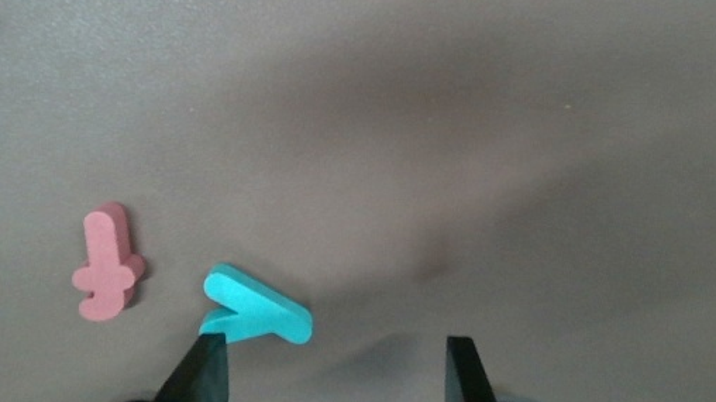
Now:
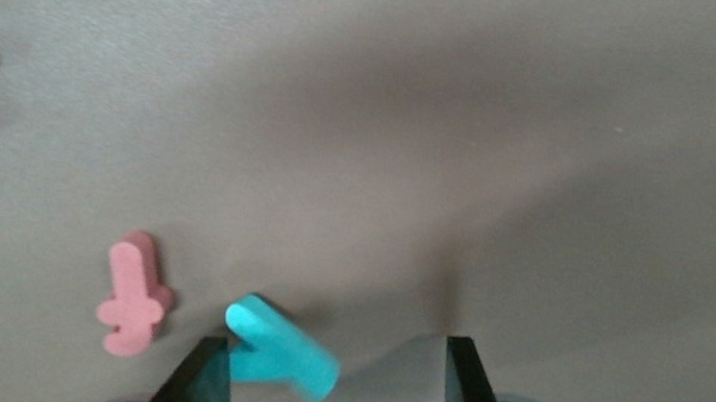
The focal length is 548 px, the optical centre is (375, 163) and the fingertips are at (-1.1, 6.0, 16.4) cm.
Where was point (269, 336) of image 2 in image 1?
[249, 301]
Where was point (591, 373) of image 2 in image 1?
[575, 359]
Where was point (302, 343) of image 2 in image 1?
[282, 308]
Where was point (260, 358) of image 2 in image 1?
[238, 322]
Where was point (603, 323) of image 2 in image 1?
[586, 310]
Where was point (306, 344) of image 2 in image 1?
[286, 309]
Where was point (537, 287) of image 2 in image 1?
[521, 275]
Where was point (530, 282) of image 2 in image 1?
[514, 271]
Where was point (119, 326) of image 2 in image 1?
[93, 292]
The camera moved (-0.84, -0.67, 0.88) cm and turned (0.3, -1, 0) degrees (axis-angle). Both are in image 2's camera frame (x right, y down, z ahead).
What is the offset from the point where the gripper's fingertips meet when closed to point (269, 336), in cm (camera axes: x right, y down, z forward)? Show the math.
Match in image 1: (249, 301)
Lens distortion: small
With the camera's turn undone = (249, 301) rotated by (-0.3, 1, 0) degrees = (259, 304)
Disparity in y = 304 - 336 = -32 px
Pixels from centre = 304 - 163 = 141 px
Depth = (focal length × move down - pixels from centre × move ahead) / disparity = (548 × (-0.67) - 141 × 0.88) / (-32) = (-367.16 - 124.08) / (-32) = -491.24 / (-32) = 15.4 cm
Right of the camera = (x - centre x) × depth / focal length = (269 - 375) × 15.4 / 548 = -3.0 cm
Down from the camera = (y - centre y) × depth / focal length = (336 - 163) × 15.4 / 548 = 4.9 cm
From the fingertips = (right, down, depth) - fingertips = (-3.0, 4.9, 15.4) - (-1.1, 6.0, 16.4) = (-1.9, -1.1, -1.0) cm
Would closing now pinch that exact spot? maybe
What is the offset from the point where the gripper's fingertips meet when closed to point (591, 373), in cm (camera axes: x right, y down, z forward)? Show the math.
Match in image 1: (575, 359)
Lens distortion: small
With the camera's turn undone = (575, 359) rotated by (-0.3, 1, 0) degrees = (586, 364)
Disparity in y = 364 - 373 = -9 px, too small to triangulate
Depth by eye ≈ 16.6 cm
Right of the camera = (x - centre x) × depth / focal length = (591 - 375) × 16.6 / 548 = 6.5 cm
Down from the camera = (y - centre y) × depth / focal length = (373 - 163) × 16.6 / 548 = 6.4 cm
From the fingertips = (right, down, depth) - fingertips = (6.5, 6.4, 16.6) - (-1.1, 6.0, 16.4) = (7.6, 0.4, 0.2) cm
Would closing now pinch that exact spot? no
